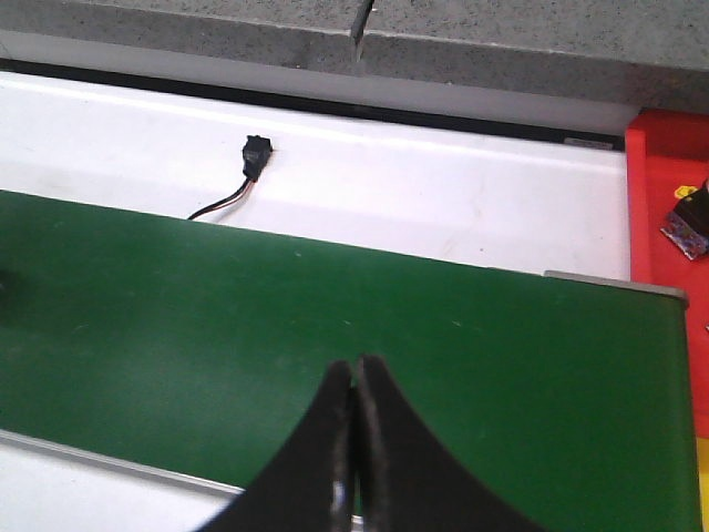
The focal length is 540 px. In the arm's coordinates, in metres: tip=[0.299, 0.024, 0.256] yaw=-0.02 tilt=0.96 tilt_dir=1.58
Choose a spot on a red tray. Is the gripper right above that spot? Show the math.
Red tray: at (666, 143)
Spot straight below the gripper: (381, 530)
Gap right in the picture ≈ 0.234 m
Gap up in the picture ≈ 0.272 m
Picture right, in the arm's axes = (cos(yaw), sin(yaw)) = (cos(-0.02), sin(-0.02)) = (1.000, -0.020)
Picture up, in the arm's axes = (-sin(yaw), cos(yaw)) = (0.020, 1.000)
Move = gap right · picture right + gap up · picture up = 0.234 · (1.000, -0.020) + 0.272 · (0.020, 1.000) = (0.239, 0.267) m
Goal = tip + move = (0.299, 0.024) + (0.239, 0.267) = (0.538, 0.291) m
Distance to move = √(0.239² + 0.267²) = 0.358 m
Lined up (within 0.02 m)? 0.358 ≥ 0.02, so no
